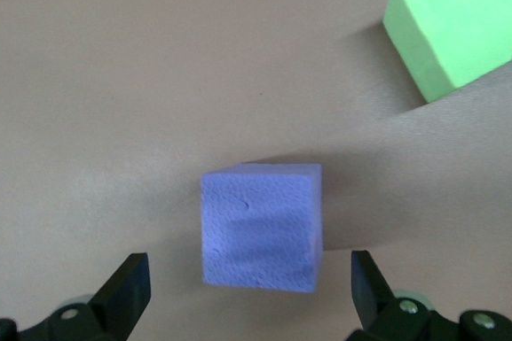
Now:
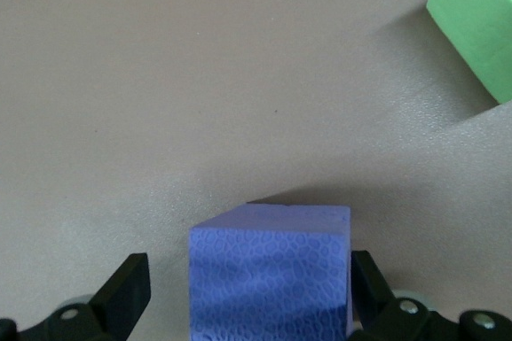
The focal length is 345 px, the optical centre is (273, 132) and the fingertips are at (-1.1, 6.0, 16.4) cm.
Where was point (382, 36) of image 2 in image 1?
[347, 42]
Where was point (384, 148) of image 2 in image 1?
[341, 129]
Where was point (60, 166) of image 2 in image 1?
[80, 124]
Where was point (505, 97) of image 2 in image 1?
[431, 98]
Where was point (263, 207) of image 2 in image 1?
[253, 165]
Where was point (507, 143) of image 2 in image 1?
[430, 133]
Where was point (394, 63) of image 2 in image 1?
[355, 64]
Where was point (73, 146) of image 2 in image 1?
[91, 109]
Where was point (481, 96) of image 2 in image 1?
[415, 95]
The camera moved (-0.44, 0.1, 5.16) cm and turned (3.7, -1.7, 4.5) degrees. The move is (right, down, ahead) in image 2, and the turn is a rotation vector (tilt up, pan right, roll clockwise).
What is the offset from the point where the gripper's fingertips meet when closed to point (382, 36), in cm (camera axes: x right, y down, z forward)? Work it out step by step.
Match in image 1: (347, 42)
Lens distortion: small
Without the rotation = (347, 42) rotated by (-3.7, 1.7, -4.5) degrees = (350, 59)
Parallax in x = 350 − 382 = -32 px
Pixels from centre = 350 − 273 = 77 px
Depth = (focal length × move right − pixels from centre × move ahead) / parallax = (345 × (-0.44) − 77 × 5.16) / (-32) = (-151.8 − 397.32) / (-32) = -549.12 / (-32) = 17.2 cm
Right of the camera = (x − centre x) × depth / focal length = (382 − 273) × 17.2 / 345 = 5.4 cm
Down from the camera = (y − centre y) × depth / focal length = (36 − 132) × 17.2 / 345 = -4.8 cm
From the fingertips = (right, down, depth) − fingertips = (5.4, -4.8, 17.2) − (-1.1, 6.0, 16.4) = (6.5, -10.8, 0.8) cm
Between the fingers? no
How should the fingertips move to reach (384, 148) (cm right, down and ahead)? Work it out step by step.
Match in image 1: (341, 129)
Lens distortion: small
Without the rotation = (341, 129) rotated by (-3.7, 1.7, -4.5) degrees = (352, 146)
Parallax in x = 352 − 384 = -32 px
Pixels from centre = 352 − 273 = 79 px
Depth = (focal length × move right − pixels from centre × move ahead) / parallax = (345 × (-0.44) − 79 × 5.16) / (-32) = (-151.8 − 407.64) / (-32) = -559.44 / (-32) = 17.5 cm
Right of the camera = (x − centre x) × depth / focal length = (384 − 273) × 17.5 / 345 = 5.6 cm
Down from the camera = (y − centre y) × depth / focal length = (148 − 132) × 17.5 / 345 = 0.8 cm
From the fingertips = (right, down, depth) − fingertips = (5.6, 0.8, 17.5) − (-1.1, 6.0, 16.4) = (6.7, -5.2, 1.1) cm
Between the fingers? no
